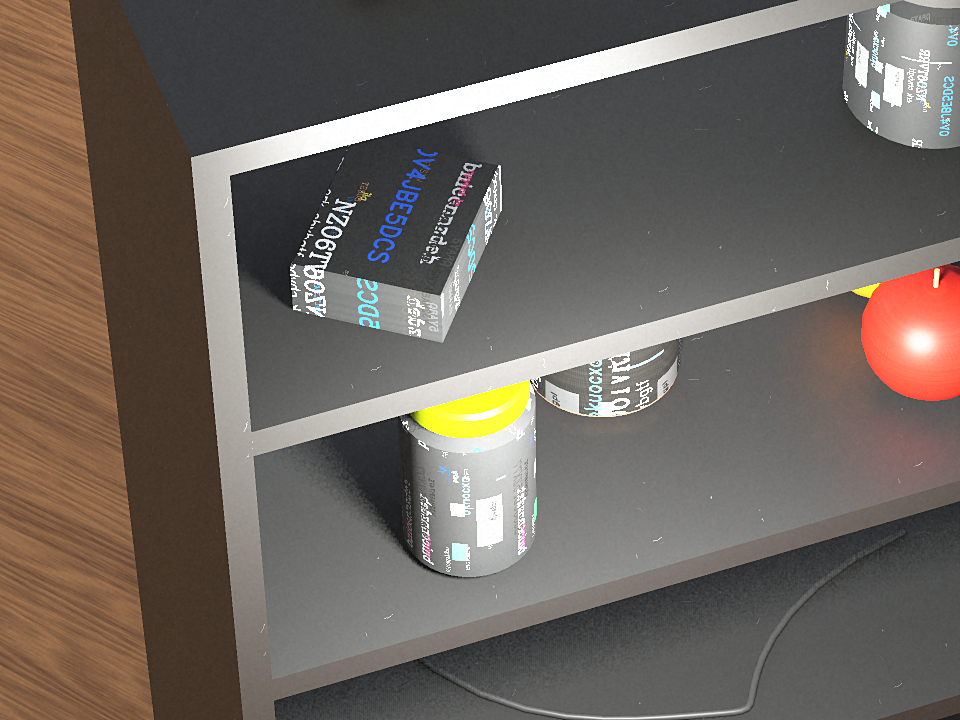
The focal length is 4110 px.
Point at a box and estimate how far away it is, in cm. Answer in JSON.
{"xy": [396, 239], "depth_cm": 173.9}
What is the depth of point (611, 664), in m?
2.032
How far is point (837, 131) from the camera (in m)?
1.822
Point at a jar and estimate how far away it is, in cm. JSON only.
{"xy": [470, 481], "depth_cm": 180.5}
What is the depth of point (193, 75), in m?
1.613
